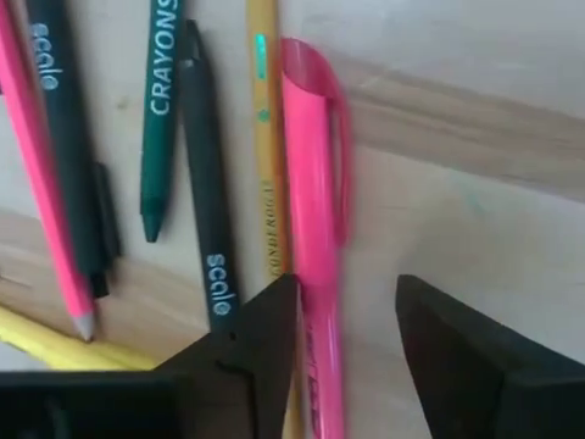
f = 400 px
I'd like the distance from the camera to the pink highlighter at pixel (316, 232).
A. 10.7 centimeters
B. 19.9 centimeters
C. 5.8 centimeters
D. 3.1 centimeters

A.

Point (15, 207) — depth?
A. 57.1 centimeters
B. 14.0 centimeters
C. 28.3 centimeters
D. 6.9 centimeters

B.

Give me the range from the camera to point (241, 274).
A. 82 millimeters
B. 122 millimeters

B.

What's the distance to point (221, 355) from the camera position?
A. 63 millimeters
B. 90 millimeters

A.

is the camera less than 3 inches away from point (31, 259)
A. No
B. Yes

A.

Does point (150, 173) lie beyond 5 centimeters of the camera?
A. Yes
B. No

A.

